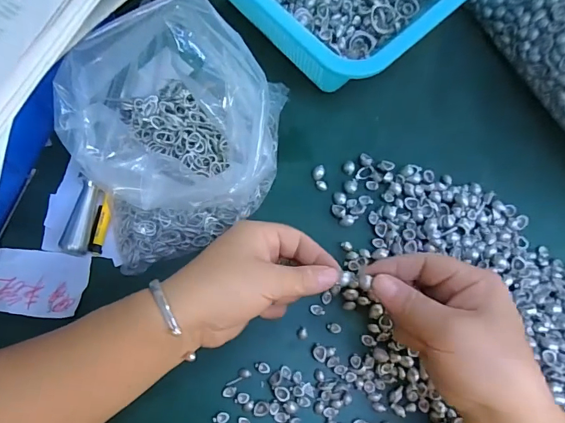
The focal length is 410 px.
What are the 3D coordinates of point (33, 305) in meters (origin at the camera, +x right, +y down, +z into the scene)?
(-0.197, 0.074, 0.294)

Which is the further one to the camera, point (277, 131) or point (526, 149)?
point (526, 149)

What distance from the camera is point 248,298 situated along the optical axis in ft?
0.80

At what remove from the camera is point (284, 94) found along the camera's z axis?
1.270 ft

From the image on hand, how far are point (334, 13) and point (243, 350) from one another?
1.014 feet

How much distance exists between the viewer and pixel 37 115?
0.31 m

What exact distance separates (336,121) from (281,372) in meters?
0.22

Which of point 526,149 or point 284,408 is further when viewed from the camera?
point 526,149

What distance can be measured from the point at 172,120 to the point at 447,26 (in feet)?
0.94

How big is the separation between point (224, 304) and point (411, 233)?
7.51 inches

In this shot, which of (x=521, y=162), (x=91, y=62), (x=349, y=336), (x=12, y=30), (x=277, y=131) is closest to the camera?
(x=12, y=30)

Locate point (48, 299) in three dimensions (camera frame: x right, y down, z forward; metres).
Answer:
(-0.186, 0.070, 0.298)

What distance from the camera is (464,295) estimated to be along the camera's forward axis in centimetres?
26.5

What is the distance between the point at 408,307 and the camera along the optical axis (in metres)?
0.27

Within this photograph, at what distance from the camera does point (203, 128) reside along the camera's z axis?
1.067 feet

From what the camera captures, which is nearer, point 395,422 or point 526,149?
point 395,422

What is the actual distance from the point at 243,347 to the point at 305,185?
14.7 cm

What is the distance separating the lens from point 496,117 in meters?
0.43

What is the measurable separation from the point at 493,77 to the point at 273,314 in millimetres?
324

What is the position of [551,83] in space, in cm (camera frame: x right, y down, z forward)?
(21.8, -10.2, 39.8)

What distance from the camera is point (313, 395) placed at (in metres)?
0.31

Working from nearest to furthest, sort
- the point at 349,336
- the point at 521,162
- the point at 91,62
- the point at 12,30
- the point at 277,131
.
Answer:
the point at 12,30 < the point at 91,62 < the point at 349,336 < the point at 277,131 < the point at 521,162

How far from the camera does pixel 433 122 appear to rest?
16.52 inches
